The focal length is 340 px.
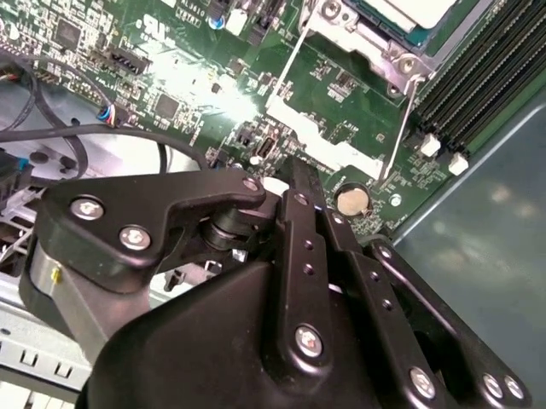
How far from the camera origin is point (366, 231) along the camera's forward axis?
22.7 cm

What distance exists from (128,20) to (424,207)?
19.7cm

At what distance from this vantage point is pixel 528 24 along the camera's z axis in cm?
15.6

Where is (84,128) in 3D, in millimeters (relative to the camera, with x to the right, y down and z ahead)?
(-103, -41, 184)

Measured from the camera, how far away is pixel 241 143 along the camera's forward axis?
19.9 cm

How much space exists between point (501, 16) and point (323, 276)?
0.517 ft

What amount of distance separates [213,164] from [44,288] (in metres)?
0.140

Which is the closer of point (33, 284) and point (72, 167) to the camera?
point (33, 284)

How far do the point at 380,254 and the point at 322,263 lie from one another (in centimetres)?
3.8

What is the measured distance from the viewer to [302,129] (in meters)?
0.191

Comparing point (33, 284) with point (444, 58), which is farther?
point (444, 58)

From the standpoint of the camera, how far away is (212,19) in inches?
5.91

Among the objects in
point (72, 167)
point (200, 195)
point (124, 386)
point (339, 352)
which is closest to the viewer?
point (124, 386)

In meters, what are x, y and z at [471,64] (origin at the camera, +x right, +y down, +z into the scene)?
(0.099, -0.069, 0.167)

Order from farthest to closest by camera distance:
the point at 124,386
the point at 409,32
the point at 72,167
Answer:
the point at 72,167, the point at 409,32, the point at 124,386

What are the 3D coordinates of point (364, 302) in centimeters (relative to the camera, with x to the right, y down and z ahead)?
(2.3, 2.5, 8.4)

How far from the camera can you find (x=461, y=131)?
0.186 meters

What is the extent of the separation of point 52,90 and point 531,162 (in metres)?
0.265

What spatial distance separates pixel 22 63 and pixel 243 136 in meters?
0.120

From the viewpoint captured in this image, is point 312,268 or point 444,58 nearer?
point 312,268

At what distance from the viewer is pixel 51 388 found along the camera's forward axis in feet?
0.637

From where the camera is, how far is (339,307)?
8.8 centimetres

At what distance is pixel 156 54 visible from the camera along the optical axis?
175 mm
